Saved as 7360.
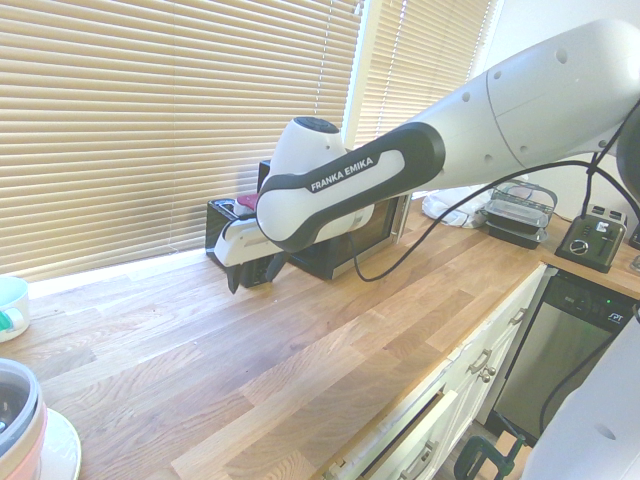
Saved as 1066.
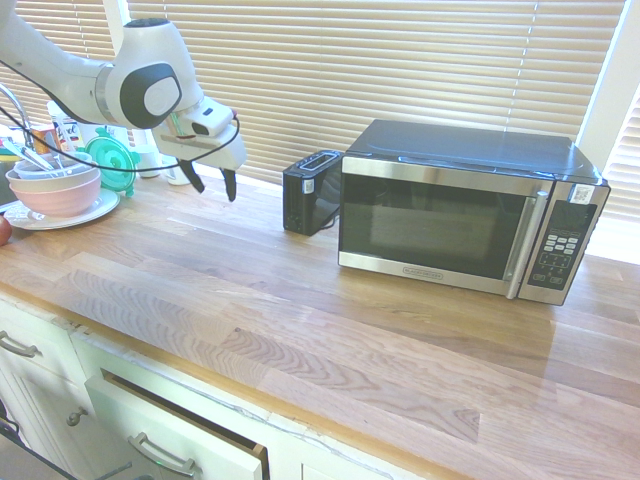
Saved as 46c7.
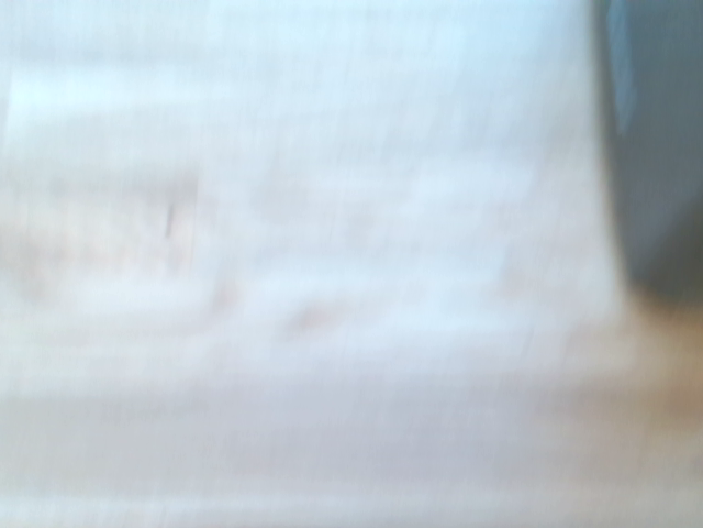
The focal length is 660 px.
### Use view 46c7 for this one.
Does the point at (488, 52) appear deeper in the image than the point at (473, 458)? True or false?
True.

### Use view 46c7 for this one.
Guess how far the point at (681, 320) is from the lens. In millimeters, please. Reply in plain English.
Somewhere near 279 mm.

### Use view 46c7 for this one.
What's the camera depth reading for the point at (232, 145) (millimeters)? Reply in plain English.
Close to 309 mm.

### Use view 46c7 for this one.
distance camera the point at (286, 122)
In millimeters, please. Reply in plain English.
About 313 mm from the camera.

